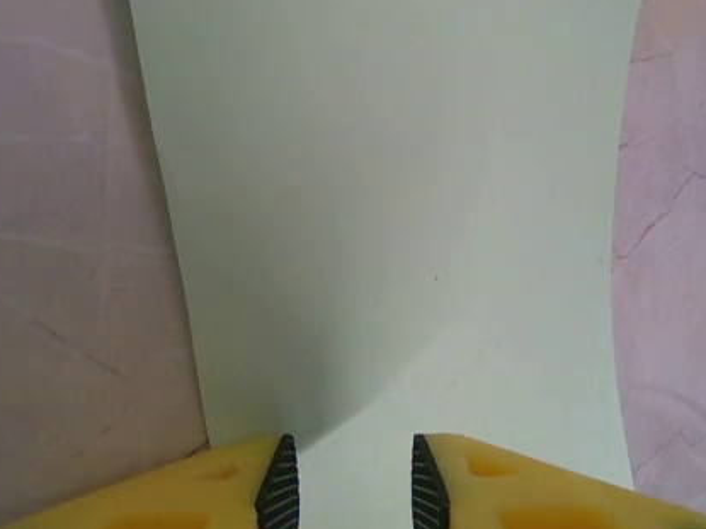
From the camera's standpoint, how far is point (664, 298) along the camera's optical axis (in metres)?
0.173

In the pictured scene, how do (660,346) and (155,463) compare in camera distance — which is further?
(660,346)

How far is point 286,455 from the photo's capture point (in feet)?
0.288

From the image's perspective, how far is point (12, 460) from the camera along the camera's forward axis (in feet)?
0.228

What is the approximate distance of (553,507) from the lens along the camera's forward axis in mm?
71

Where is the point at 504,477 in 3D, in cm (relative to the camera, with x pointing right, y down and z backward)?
(1.7, 2.4, -7.6)

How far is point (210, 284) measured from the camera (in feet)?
0.261

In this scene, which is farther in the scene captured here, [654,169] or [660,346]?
[660,346]

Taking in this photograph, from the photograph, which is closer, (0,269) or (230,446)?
(0,269)

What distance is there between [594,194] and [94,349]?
3.98 inches

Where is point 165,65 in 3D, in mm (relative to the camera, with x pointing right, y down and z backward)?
(-19, -21, -68)

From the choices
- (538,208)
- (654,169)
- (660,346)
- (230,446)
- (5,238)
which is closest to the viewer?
(5,238)

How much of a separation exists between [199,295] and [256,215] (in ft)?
0.038

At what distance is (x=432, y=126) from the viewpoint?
0.316 feet

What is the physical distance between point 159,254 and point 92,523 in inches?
1.10

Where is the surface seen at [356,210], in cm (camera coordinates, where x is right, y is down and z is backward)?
(0.0, -0.8, -9.1)

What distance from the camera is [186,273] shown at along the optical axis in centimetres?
7.7

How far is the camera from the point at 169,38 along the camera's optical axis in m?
0.067

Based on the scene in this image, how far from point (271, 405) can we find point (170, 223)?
31 millimetres

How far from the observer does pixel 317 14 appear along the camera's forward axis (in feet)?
0.254

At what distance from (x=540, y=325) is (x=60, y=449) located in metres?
0.092

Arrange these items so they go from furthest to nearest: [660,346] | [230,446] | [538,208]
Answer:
1. [660,346]
2. [538,208]
3. [230,446]

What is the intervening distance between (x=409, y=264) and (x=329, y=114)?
0.094 feet
